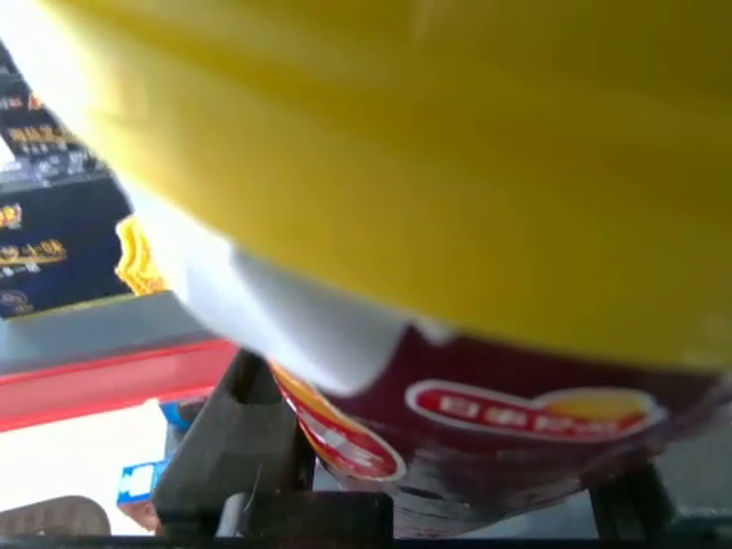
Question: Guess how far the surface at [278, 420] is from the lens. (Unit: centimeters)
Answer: 8.0 cm

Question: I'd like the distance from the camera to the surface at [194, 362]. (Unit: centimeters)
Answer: 35.1 cm

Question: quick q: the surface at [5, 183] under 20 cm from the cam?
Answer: no

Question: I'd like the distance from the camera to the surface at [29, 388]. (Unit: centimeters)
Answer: 34.6 cm

